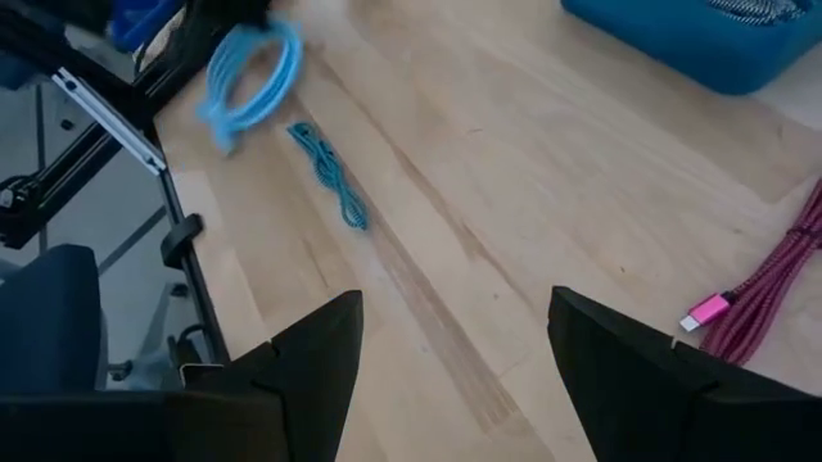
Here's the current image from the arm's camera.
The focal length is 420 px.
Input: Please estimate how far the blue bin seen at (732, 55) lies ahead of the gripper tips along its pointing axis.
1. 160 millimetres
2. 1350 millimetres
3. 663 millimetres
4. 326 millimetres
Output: 1.
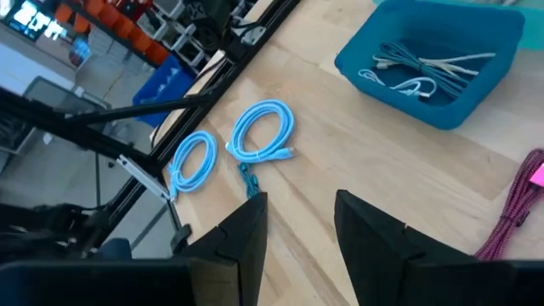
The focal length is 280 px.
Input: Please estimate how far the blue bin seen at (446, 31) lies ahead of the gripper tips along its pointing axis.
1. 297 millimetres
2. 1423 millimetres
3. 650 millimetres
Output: 1.
